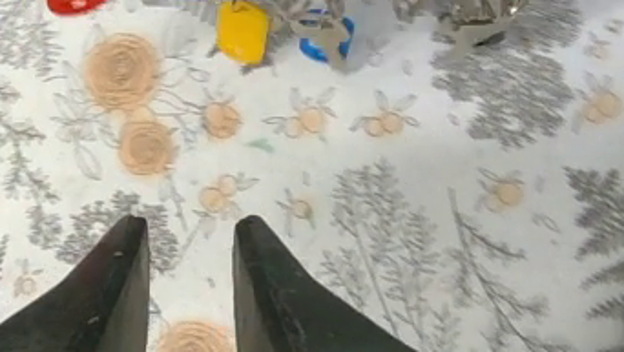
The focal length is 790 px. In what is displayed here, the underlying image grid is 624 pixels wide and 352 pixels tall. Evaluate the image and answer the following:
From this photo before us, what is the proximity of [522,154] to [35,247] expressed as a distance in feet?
0.78

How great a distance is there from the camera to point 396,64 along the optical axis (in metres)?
0.38

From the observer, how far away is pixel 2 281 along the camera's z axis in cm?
37.9

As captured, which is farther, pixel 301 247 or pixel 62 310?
pixel 301 247

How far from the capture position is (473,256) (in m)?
0.37

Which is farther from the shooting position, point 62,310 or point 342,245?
point 342,245

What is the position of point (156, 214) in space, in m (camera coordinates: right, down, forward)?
(-0.077, 0.019, 0.380)

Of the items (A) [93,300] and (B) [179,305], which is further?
(B) [179,305]

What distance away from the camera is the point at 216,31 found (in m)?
0.39

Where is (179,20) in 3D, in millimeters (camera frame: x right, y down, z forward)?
(-67, -78, 390)

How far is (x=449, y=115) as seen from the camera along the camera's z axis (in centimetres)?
38.0

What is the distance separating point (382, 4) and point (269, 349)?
0.31 m

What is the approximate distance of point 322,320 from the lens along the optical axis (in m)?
0.10

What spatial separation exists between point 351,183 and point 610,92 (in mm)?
123

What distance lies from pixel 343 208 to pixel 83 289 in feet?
0.91

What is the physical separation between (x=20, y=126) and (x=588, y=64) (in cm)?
27.5

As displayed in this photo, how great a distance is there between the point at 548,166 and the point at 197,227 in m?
0.16

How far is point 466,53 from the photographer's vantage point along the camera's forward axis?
0.38m

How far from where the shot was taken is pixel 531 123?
0.38 metres

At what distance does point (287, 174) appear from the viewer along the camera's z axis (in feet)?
1.25

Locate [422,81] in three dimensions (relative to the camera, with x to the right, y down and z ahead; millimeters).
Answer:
(50, -45, 382)
